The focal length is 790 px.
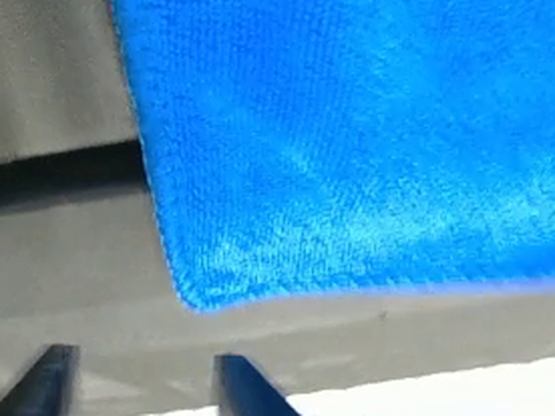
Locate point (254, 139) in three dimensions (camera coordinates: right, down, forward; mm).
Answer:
(-4, -12, 141)

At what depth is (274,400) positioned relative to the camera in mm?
111

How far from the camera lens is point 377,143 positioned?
5.85 inches

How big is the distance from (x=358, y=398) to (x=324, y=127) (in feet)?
0.426

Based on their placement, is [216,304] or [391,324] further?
[391,324]

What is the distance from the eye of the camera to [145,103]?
13.0 cm

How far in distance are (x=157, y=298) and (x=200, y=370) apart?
0.136 feet

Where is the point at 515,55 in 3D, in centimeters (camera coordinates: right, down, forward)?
(3.8, -2.5, 13.8)

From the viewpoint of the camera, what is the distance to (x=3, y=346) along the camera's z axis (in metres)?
0.187

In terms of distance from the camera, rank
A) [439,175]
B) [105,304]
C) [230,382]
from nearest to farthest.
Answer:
1. [230,382]
2. [439,175]
3. [105,304]

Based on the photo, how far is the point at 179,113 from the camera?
0.133 meters

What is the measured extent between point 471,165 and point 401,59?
0.034 meters

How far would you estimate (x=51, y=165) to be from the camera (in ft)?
0.469

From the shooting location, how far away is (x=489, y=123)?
0.492 feet

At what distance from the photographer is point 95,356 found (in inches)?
7.83

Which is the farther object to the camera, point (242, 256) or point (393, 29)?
point (242, 256)

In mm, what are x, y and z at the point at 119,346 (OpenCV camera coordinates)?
(-40, 35, 197)

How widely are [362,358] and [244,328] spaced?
0.138ft

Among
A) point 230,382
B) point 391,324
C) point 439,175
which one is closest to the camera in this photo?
point 230,382

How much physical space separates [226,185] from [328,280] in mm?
38

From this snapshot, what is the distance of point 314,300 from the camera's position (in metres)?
0.194

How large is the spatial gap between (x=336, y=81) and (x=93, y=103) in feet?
0.133

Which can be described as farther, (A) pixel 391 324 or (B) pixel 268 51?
(A) pixel 391 324
